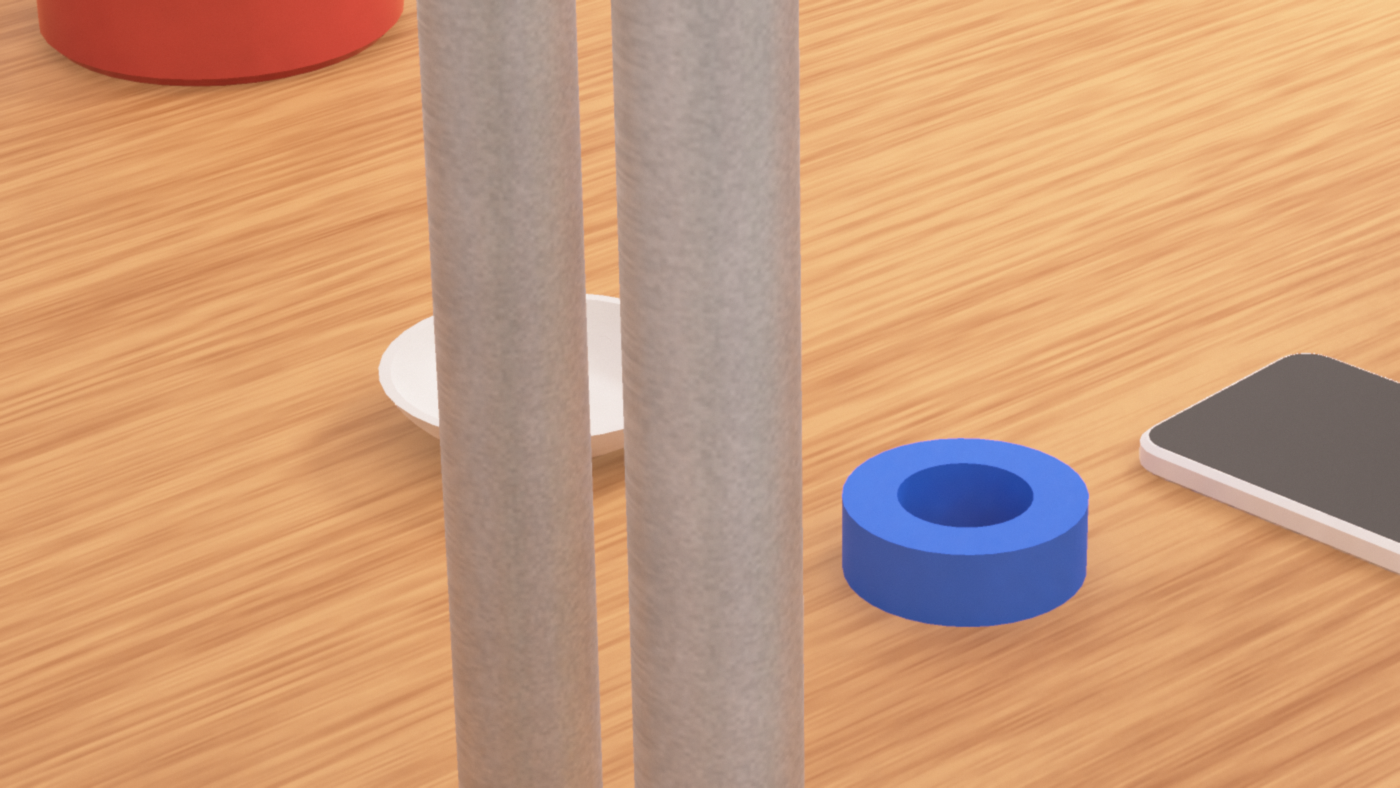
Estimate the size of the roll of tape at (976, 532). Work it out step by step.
True size ≈ 5.7 cm
Edges: (842, 532), (1087, 532)
Size in pixels = 1087 − 842 = 245 px
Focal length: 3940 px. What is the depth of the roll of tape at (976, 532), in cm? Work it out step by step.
Distance = focal length × true size / size in pixels = 3940 × 5.7 / 245 = 91.7 cm
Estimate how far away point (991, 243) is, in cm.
109.4
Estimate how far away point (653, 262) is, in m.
0.571
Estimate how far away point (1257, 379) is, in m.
0.997
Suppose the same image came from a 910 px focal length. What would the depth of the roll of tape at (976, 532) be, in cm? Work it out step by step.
Distance = focal length × true size / size in pixels = 910 × 5.7 / 245 = 21.2 cm
